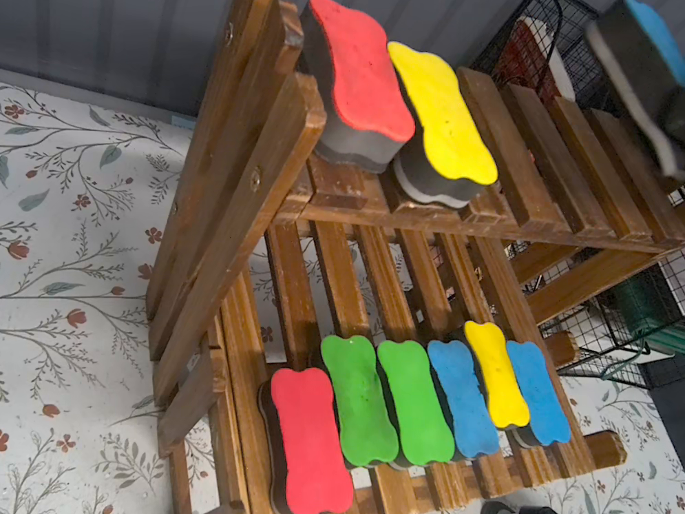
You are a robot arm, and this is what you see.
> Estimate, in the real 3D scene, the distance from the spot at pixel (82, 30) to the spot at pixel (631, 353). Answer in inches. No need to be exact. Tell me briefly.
Close to 28 inches.
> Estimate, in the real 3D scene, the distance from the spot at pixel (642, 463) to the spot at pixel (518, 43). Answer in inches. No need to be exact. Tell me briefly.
Close to 20 inches.
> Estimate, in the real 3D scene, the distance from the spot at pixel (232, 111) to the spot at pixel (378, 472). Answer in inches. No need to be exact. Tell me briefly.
Close to 8 inches.
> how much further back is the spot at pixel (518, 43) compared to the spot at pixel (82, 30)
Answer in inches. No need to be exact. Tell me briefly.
Just about 4 inches.
